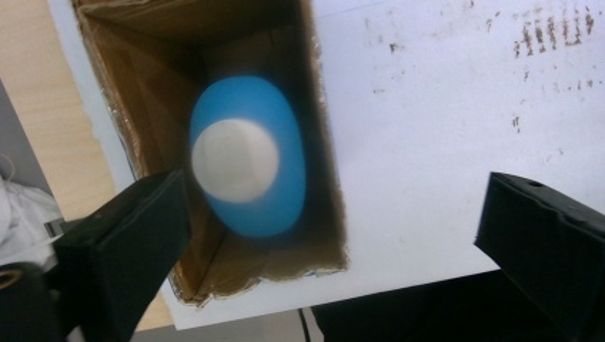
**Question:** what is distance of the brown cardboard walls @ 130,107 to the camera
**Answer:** 6.0 inches

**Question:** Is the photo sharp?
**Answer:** No, it is somewhat blurry and grainy.

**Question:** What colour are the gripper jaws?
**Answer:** Black

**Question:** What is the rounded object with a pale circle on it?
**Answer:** A smooth oval object, possibly plastic

